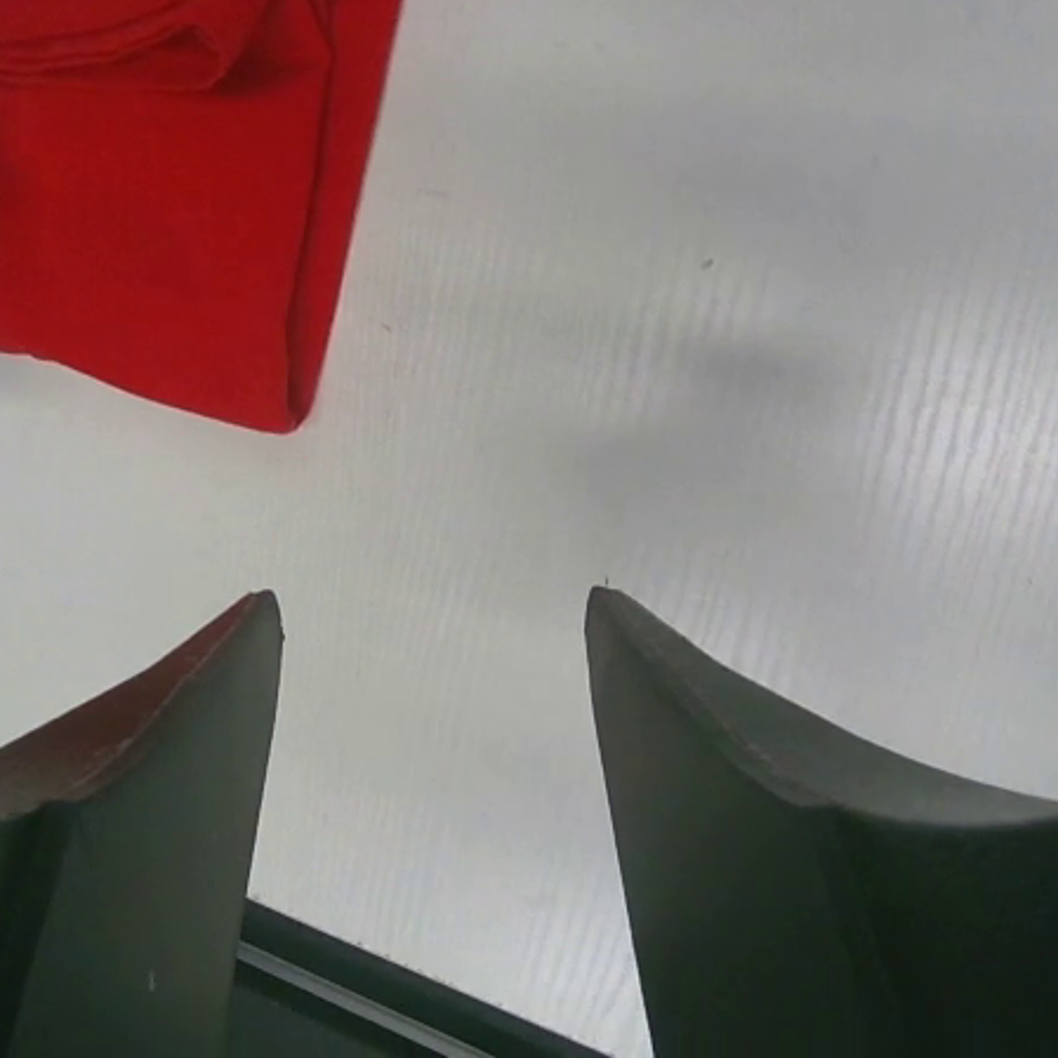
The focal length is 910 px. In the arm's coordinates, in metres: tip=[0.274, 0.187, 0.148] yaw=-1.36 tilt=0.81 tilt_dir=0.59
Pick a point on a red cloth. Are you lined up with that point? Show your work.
Red cloth: pixel (130, 175)
Going straight down, the gripper lands at: (600, 499)
Gap right in the image ≈ -0.156 m
Gap up in the image ≈ 0.105 m
Image right, in the arm's axes = (cos(yaw), sin(yaw)) = (cos(-1.36), sin(-1.36)) = (0.209, -0.978)
Image up, in the arm's axes = (-sin(yaw), cos(yaw)) = (0.978, 0.209)
Move = gap right · image right + gap up · image up = -0.156 · (0.209, -0.978) + 0.105 · (0.978, 0.209) = (0.070, 0.175) m
New position = tip + move = (0.274, 0.187) + (0.070, 0.175) = (0.344, 0.362) m
Distance to move = √(0.070² + 0.175²) = 0.188 m
Lined up (within 0.02 m)? 0.188 ≥ 0.02, so no
